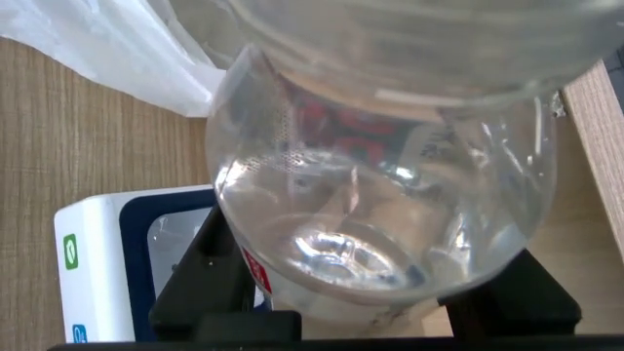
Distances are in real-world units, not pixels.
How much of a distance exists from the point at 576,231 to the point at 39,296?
386 millimetres

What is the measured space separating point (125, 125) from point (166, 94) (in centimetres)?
4.4

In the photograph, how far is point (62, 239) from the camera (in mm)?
177

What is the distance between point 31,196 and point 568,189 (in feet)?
1.29

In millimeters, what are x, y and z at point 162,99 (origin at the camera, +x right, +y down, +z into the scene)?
(-102, -49, 221)

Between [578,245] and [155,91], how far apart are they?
0.35 m

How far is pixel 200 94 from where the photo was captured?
0.22 meters

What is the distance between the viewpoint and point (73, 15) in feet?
0.57

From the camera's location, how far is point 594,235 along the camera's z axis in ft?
0.80

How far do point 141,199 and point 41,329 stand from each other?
0.290ft

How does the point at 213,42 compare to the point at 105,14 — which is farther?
the point at 213,42

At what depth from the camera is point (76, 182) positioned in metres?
0.20

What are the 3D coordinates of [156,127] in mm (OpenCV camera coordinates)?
(-119, -34, 247)

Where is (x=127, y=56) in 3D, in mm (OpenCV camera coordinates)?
(-112, -71, 195)

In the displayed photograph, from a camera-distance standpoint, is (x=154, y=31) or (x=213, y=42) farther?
(x=213, y=42)

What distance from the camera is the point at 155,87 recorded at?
0.21 meters

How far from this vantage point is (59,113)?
203 mm

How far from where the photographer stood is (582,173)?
248mm

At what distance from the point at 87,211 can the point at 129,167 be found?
0.07m

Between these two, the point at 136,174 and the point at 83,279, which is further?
the point at 136,174

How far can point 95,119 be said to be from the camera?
217mm
